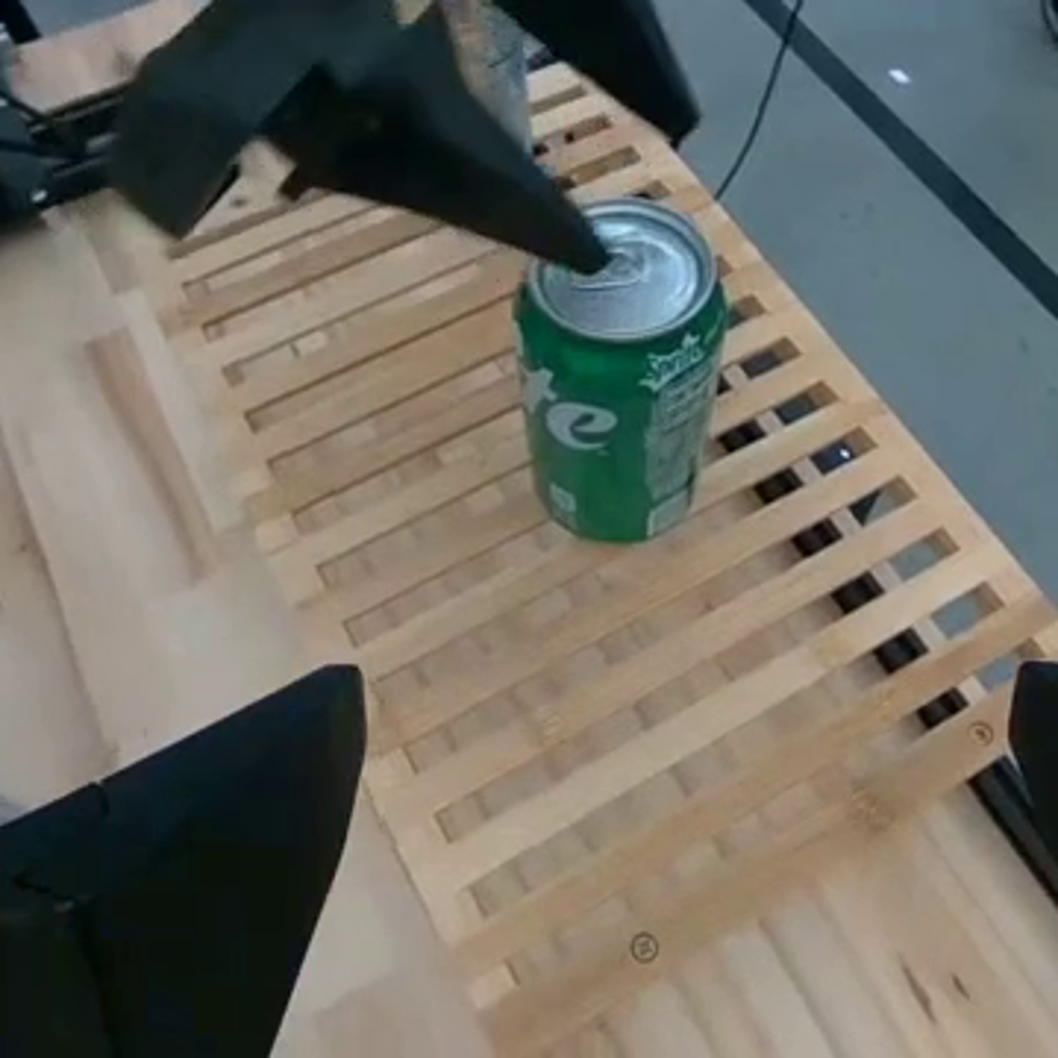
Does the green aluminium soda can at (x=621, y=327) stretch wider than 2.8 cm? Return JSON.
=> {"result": true}
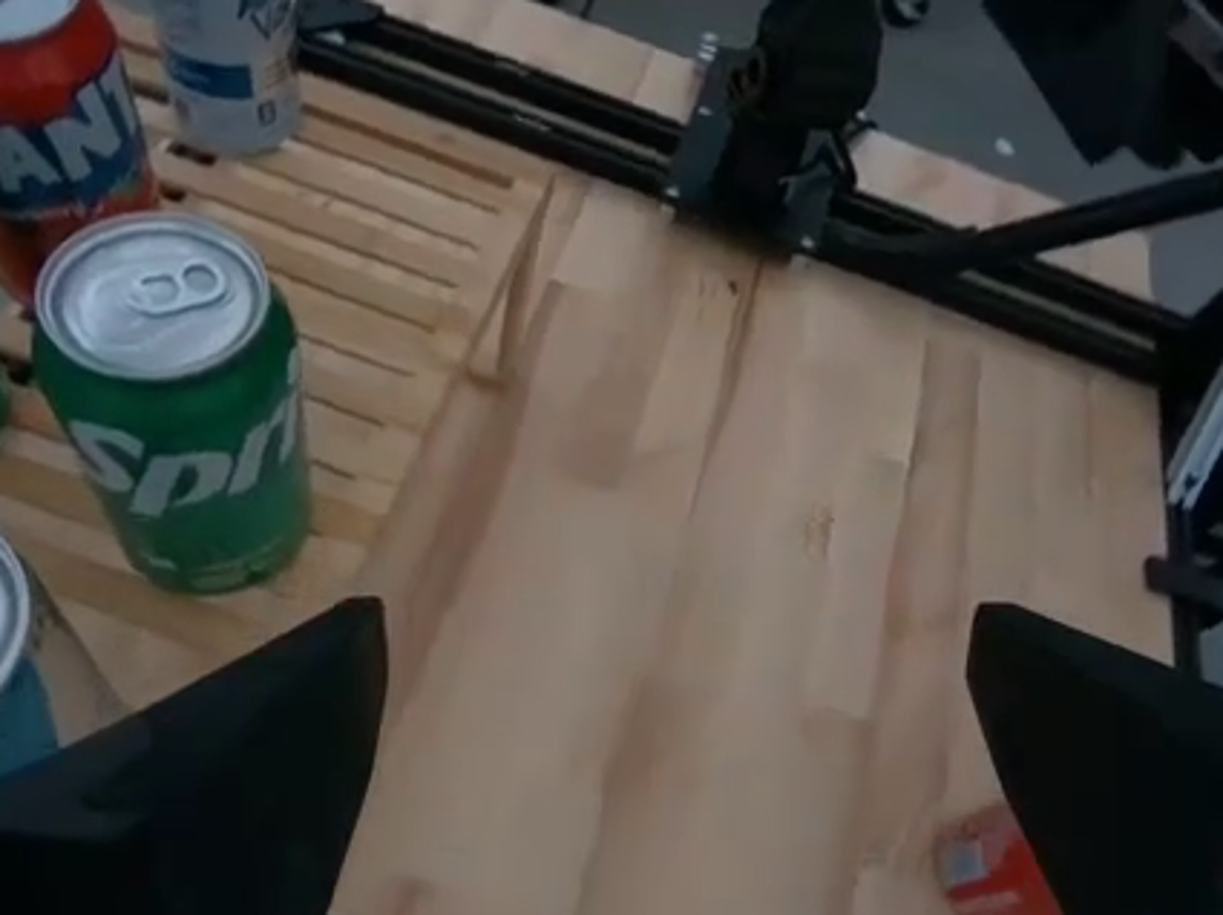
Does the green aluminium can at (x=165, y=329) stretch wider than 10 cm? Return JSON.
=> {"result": false}
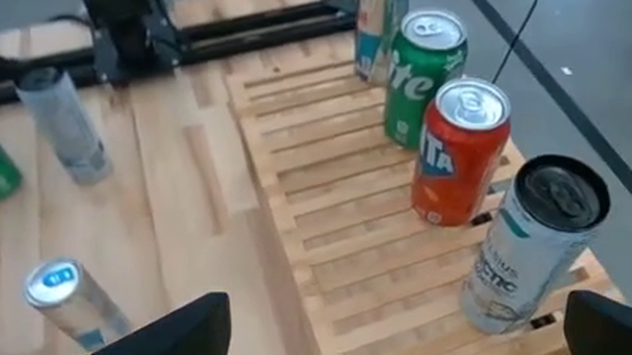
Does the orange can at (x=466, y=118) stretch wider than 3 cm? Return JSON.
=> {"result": true}
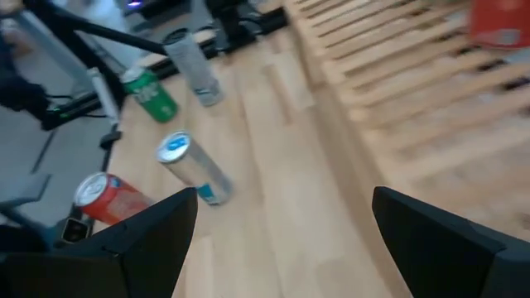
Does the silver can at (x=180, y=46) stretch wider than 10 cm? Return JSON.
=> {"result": false}
